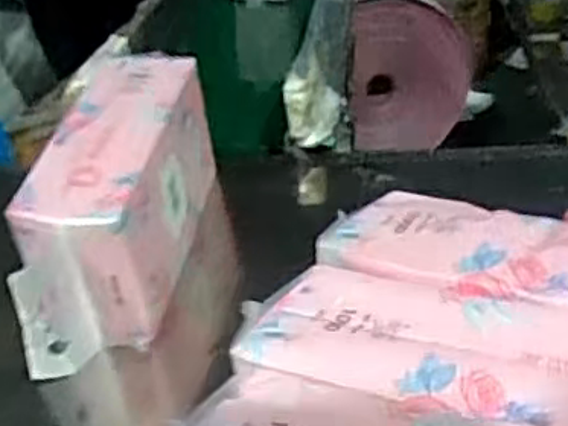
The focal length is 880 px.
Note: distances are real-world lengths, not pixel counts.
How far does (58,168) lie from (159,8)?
0.590 metres

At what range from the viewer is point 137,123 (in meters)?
0.725

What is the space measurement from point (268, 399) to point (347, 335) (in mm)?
55

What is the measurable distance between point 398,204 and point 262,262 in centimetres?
49.0

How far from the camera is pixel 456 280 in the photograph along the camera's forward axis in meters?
0.425

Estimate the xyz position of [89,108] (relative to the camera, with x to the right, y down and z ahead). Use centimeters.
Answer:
(-15.7, -8.3, 76.0)

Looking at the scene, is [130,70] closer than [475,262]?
No

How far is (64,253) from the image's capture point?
660mm

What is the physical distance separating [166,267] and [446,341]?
1.207ft

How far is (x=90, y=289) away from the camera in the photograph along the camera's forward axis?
2.221ft

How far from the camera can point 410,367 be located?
375 mm

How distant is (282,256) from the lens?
3.202ft

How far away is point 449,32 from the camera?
223.8 centimetres

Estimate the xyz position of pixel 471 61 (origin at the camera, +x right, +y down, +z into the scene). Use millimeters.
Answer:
(499, -399, 2337)

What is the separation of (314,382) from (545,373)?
10.1cm

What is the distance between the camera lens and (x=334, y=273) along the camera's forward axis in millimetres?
450

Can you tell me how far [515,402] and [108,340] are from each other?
1.408ft

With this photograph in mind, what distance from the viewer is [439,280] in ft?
1.408

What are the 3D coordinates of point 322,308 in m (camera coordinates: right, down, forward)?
(0.019, 0.047, 0.429)

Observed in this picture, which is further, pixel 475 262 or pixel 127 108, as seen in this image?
pixel 127 108
